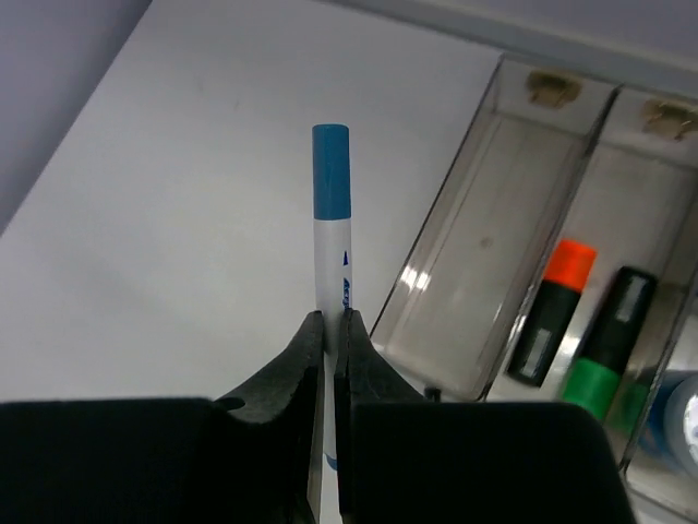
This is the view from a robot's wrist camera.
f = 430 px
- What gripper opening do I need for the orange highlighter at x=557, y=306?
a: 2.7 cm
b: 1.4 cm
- a
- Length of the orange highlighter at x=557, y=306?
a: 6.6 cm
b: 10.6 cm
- b
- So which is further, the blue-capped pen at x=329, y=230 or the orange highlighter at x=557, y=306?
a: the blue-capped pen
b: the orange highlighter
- b
